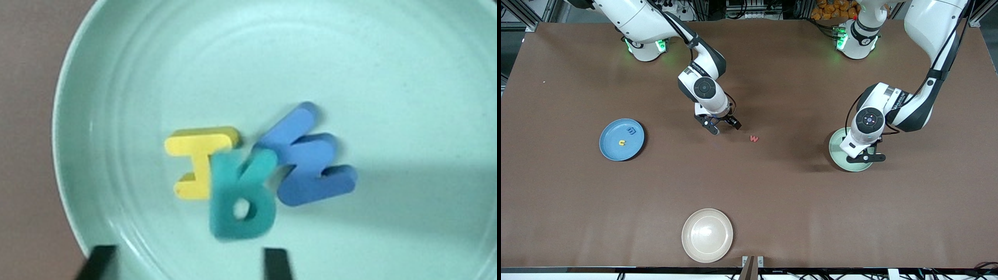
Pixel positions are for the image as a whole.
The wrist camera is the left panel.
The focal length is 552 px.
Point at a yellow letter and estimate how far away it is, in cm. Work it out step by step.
Pixel: (199, 161)
Edge pixels: (200, 130), (206, 199)
Apparent size = √((206 − 200)² + (199 − 130)²) = 69 px
Physical size ≈ 3.1 cm
Distance = focal length × physical size ÷ apparent size = 552 × 3.1 ÷ 69 = 24.8 cm
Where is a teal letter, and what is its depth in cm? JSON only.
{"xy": [243, 202], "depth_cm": 23.6}
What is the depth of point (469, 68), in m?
0.191
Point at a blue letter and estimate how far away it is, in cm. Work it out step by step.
Pixel: (306, 159)
Edge pixels: (280, 121), (325, 198)
Apparent size = √((325 − 280)² + (198 − 121)²) = 89 px
Physical size ≈ 3.6 cm
Distance = focal length × physical size ÷ apparent size = 552 × 3.6 ÷ 89 = 22.3 cm
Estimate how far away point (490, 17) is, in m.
0.170
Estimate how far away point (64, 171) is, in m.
0.244
